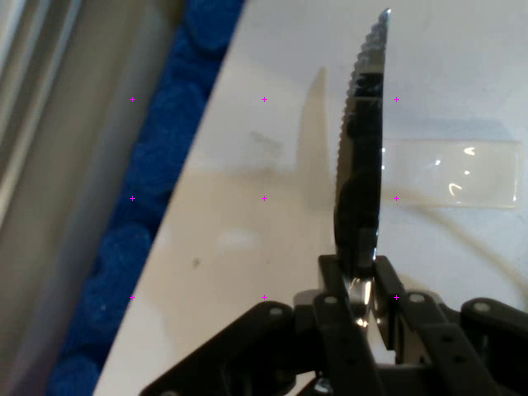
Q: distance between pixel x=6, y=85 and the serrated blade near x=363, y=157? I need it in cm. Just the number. 24.2
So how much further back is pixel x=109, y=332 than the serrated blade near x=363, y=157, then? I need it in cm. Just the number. 36.4
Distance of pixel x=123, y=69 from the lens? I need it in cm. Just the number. 47.5
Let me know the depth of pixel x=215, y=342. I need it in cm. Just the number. 12.1
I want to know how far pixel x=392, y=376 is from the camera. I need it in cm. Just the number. 10.4
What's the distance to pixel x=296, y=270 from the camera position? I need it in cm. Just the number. 26.2
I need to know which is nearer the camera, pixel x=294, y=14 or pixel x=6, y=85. pixel x=294, y=14
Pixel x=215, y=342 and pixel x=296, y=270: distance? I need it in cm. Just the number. 14.4
